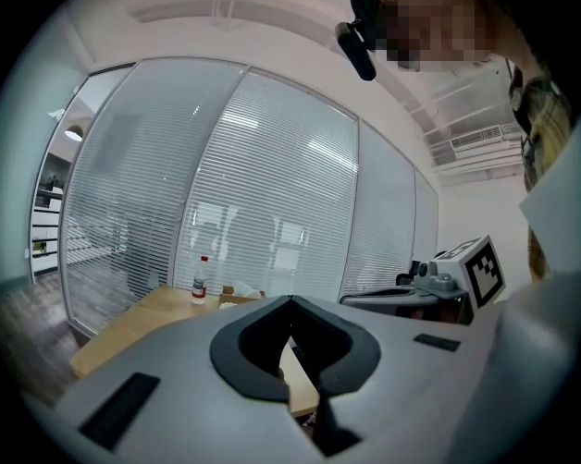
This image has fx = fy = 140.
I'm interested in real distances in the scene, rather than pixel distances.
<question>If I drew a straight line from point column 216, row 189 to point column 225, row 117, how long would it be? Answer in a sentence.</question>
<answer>A straight line from point column 216, row 189 to point column 225, row 117 would be 19.0 inches long.</answer>
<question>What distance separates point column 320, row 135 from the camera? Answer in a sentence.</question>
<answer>The distance between the camera and point column 320, row 135 comes out to 35.5 inches.</answer>
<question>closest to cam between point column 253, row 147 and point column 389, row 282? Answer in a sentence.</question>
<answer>In this photo, of point column 253, row 147 and point column 389, row 282, the one closer to the camera is point column 253, row 147.</answer>
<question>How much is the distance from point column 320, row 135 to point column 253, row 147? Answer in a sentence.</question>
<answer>As the crow flies, point column 320, row 135 to point column 253, row 147 is 20.3 inches.</answer>
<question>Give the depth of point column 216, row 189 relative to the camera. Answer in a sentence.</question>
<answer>Seen from the camera, point column 216, row 189 lies at a depth of 26.9 inches.</answer>
